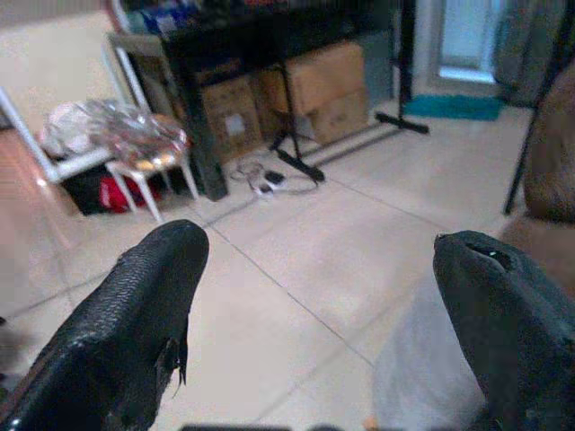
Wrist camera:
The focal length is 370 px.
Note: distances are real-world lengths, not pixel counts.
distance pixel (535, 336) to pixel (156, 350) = 0.068 meters
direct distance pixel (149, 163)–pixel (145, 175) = 0.052 meters
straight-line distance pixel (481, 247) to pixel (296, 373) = 0.932 meters
